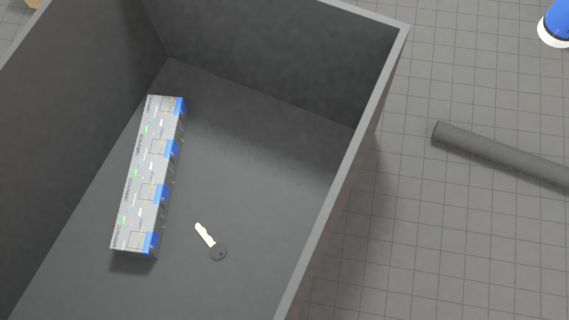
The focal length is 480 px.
How far is the spot at pixel column 153, row 319 from me, looking through this camera? 52.8 centimetres
Estimate how far from the lens the box at pixel column 150, row 178 is. 54.6 centimetres
Please report the distance between the lens and the spot at pixel column 451, row 138. 56.6 centimetres
Estimate the distance from the camera to the key at pixel column 214, row 246. 55.0 centimetres
Camera distance of the spot at pixel column 251, row 291? 53.4 centimetres
